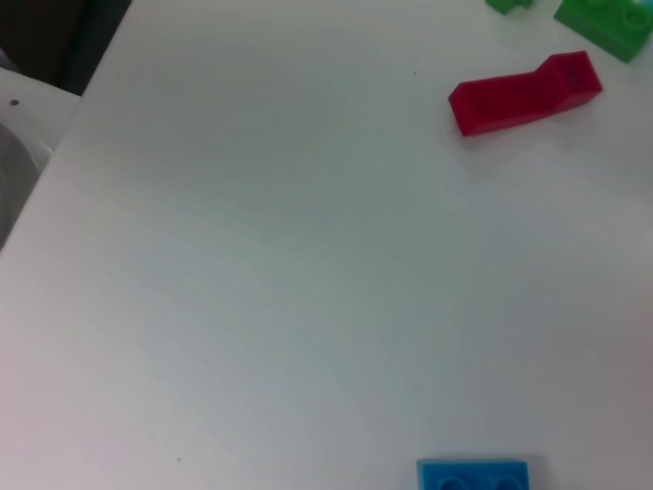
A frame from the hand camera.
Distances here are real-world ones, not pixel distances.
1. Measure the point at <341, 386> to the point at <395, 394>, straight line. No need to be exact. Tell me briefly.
About 17 mm, straight-line.
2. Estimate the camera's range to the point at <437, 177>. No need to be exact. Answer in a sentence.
I'd estimate 210 mm.
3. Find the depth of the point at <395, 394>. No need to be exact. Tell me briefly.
Depth: 194 mm.
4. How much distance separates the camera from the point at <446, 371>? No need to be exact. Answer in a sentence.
The point at <446, 371> sits about 196 mm away.
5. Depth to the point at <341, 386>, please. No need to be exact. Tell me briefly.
Maybe 195 mm.
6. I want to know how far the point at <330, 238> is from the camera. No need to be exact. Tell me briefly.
Around 205 mm.
